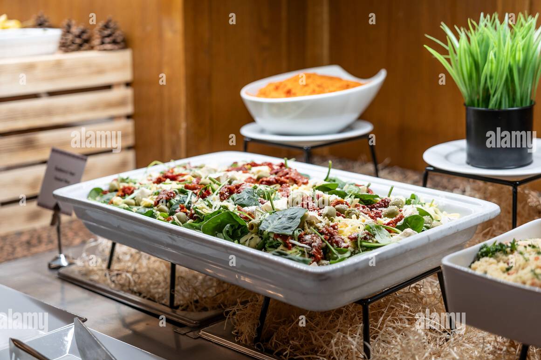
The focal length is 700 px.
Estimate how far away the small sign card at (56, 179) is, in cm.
239.6
